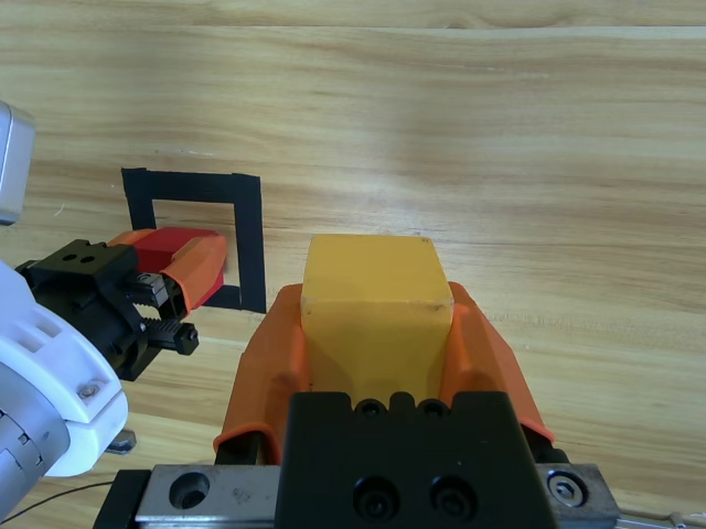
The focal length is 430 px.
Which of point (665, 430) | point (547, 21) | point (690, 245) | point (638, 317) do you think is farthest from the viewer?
point (665, 430)

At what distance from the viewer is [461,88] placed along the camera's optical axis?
0.796 ft

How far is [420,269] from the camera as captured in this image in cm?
12.7

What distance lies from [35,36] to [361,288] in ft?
0.989

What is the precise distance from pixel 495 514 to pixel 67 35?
0.344 m

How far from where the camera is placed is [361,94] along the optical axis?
0.253 metres

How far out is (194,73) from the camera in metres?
0.266

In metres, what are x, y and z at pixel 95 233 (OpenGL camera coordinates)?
(-0.194, 0.031, -0.324)

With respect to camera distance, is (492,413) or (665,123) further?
(665,123)

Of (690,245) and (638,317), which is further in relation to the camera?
(638,317)

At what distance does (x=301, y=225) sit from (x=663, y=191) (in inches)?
8.58

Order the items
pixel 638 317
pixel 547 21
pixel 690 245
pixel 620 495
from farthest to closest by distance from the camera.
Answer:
1. pixel 620 495
2. pixel 638 317
3. pixel 690 245
4. pixel 547 21

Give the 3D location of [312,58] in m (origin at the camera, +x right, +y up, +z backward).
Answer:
(-0.023, 0.125, -0.250)

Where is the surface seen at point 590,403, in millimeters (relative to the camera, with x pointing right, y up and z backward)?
(170, -93, -306)

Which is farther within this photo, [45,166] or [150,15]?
[45,166]

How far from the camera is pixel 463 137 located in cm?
25.2

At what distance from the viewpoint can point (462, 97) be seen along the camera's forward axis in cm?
24.4

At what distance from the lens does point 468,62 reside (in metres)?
0.237

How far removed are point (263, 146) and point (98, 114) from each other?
0.117m

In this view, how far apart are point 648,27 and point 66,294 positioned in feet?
1.015

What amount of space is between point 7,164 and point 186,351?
11.4cm

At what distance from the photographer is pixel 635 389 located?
0.295 meters

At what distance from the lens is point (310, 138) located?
269mm
